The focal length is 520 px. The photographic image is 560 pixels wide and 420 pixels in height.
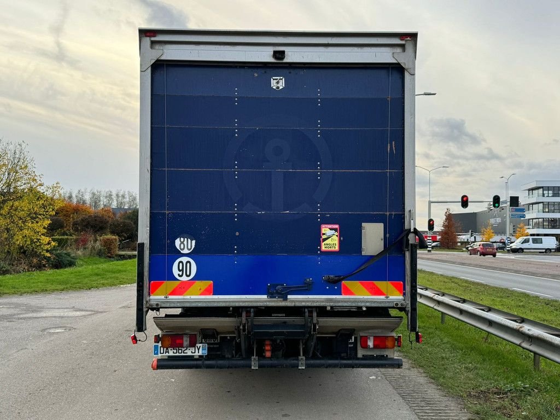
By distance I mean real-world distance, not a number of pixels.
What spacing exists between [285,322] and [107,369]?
3.21m

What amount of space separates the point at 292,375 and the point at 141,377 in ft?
6.38

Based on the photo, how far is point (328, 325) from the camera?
17.0 feet

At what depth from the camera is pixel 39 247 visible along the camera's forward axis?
82.8 ft

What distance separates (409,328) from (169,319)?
2.40 meters

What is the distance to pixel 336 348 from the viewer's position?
5531mm

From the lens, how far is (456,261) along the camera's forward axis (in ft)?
131

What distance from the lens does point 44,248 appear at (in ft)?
83.6

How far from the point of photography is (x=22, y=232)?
78.6 ft

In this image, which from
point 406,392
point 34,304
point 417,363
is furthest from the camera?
point 34,304

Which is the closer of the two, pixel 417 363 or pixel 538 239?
pixel 417 363

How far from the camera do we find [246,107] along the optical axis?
5.20 meters

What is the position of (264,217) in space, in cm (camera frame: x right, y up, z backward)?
(-16, -7, -514)

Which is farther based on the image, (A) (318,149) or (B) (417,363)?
(B) (417,363)

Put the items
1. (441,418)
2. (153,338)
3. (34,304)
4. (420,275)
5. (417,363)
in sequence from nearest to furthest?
(441,418)
(417,363)
(153,338)
(34,304)
(420,275)

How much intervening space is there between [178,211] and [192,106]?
1073mm

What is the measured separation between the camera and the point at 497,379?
6.01 m

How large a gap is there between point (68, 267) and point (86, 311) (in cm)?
1681

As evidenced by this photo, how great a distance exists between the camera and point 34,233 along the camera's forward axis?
2439cm

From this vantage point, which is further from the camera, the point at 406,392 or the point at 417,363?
the point at 417,363

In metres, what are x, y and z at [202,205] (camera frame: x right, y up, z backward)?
(-0.77, 0.04, -5.13)

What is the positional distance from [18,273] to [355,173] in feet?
71.1

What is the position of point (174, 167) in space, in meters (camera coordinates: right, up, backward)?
(-1.05, 0.42, -5.15)
